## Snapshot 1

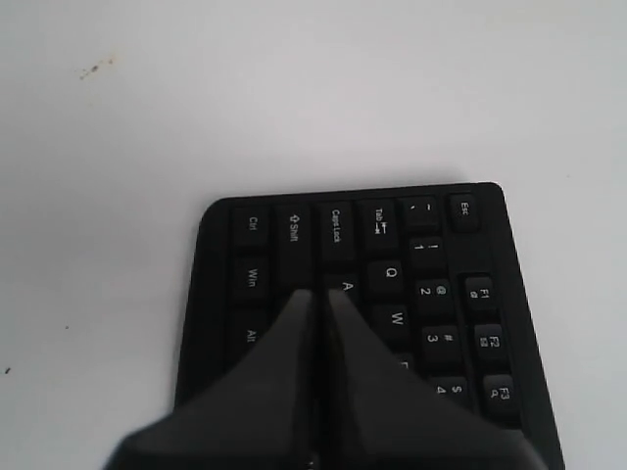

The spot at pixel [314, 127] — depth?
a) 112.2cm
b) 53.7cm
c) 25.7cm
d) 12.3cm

c

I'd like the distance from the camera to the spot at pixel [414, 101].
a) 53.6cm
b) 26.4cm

b

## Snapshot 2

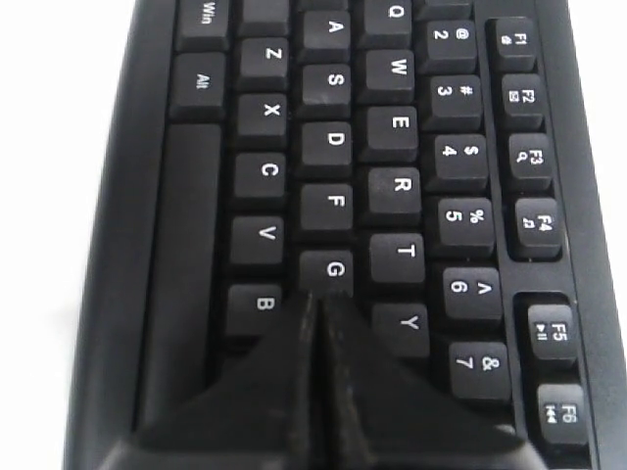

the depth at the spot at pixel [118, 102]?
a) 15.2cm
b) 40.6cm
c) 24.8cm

a

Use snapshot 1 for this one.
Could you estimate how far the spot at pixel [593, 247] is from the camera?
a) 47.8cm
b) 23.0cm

b

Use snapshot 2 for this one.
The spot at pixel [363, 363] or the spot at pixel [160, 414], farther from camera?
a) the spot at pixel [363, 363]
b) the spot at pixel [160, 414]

b

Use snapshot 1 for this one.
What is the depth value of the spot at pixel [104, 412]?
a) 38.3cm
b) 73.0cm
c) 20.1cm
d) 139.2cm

c

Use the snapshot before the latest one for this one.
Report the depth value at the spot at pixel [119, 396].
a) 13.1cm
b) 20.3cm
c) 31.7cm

b

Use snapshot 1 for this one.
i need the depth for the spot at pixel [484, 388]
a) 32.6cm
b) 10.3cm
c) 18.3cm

c

